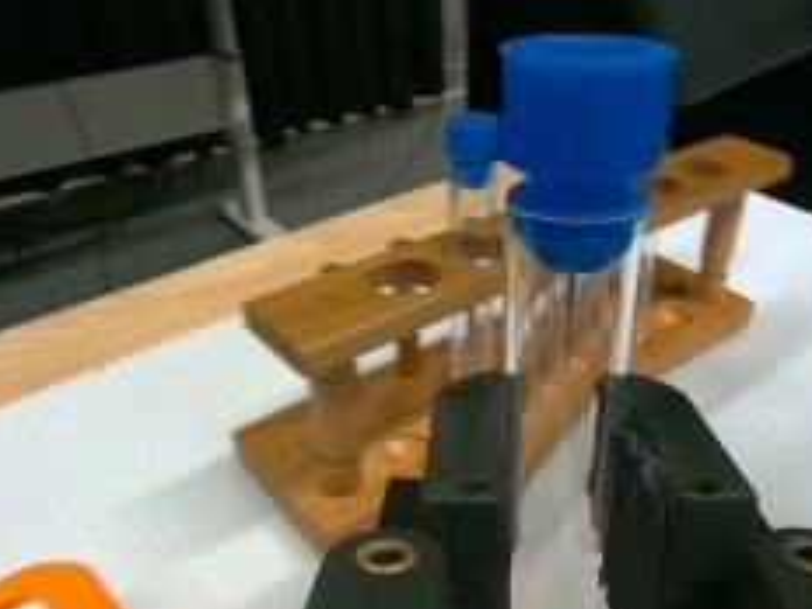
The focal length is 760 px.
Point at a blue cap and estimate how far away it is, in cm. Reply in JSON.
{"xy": [589, 85], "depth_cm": 5.6}
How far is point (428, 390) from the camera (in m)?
0.306
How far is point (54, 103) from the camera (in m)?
1.440
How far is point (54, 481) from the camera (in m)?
0.282
